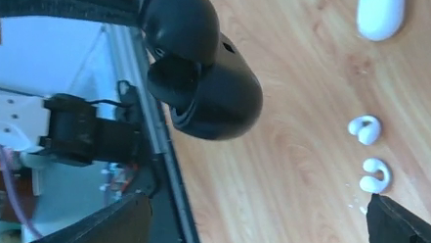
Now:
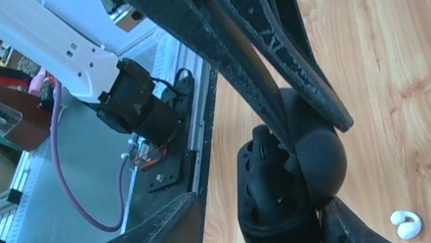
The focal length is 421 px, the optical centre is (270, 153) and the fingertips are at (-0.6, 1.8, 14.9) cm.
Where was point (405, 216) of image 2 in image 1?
[361, 121]
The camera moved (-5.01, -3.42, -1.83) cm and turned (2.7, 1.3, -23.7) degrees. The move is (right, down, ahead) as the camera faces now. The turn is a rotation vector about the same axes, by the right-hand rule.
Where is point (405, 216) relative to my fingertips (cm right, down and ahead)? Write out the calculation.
Same point in image 1: (361, 121)
Lens distortion: small
Without the rotation = (361, 121) rotated by (-2.7, -1.3, 23.7) degrees = (352, 178)
Shift in x = 352 − 405 = -53 px
Pixels from centre = 352 − 270 = 82 px
Depth = (focal length × move right − pixels from centre × move ahead) ÷ shift = (421 × (-5.01) − 82 × (-1.83)) ÷ (-53) = (-2109.21 − (-150.06)) ÷ (-53) = -1959.15 ÷ (-53) = 37.0 cm
Right of the camera = (x − centre x) × depth ÷ focal length = (405 − 270) × 37.0 ÷ 421 = 11.9 cm
Down from the camera = (y − centre y) × depth ÷ focal length = (216 − 153) × 37.0 ÷ 421 = 5.5 cm
From the fingertips = (right, down, depth) − fingertips = (11.9, 5.5, 37.0) − (-0.6, 1.8, 14.9) = (12.5, 3.7, 22.1) cm
Is that point where the fingertips would close? no
